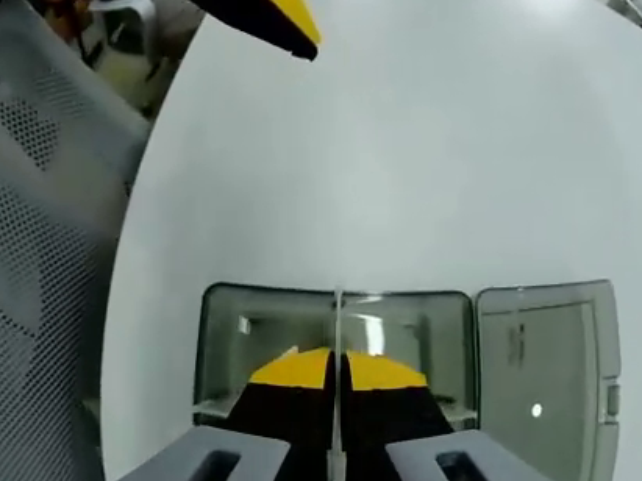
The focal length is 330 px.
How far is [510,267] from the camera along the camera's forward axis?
0.186 meters

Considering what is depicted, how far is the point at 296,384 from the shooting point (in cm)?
8.3

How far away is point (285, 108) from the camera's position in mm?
223

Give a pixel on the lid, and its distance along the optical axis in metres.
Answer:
(544, 369), 0.138 metres

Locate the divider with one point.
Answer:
(338, 309)

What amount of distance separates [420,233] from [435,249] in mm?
13

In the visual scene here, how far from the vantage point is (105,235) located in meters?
0.196

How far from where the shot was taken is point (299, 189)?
20.0 cm

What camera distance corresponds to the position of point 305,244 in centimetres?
18.8

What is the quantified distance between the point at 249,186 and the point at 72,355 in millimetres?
168

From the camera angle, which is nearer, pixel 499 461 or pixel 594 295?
pixel 499 461

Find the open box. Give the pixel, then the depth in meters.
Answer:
(225, 345), 0.165 meters

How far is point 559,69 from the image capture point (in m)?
0.264

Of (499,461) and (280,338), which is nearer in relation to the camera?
(499,461)

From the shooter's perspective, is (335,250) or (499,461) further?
(335,250)

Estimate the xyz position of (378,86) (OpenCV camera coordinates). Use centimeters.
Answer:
(4.4, -11.9, 23.4)

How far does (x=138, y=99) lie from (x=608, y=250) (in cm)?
127.3

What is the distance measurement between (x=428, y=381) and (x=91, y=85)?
0.276m

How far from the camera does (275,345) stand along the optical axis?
0.550 feet

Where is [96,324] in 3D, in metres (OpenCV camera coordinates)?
(-0.156, 0.062, 0.186)
